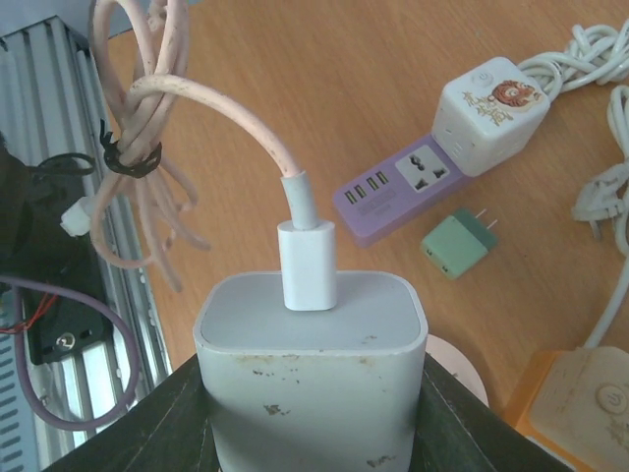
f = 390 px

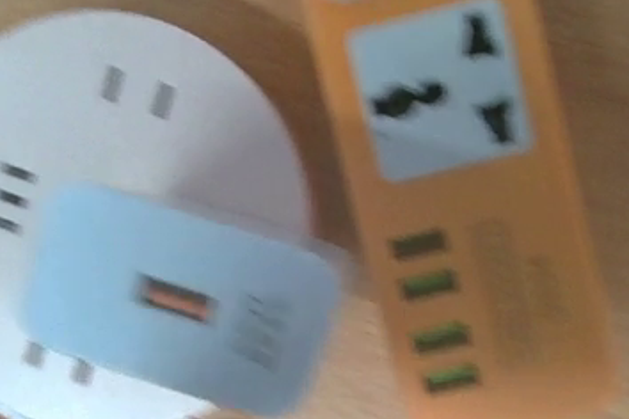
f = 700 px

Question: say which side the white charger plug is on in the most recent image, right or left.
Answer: Left.

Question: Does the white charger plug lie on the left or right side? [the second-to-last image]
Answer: Right.

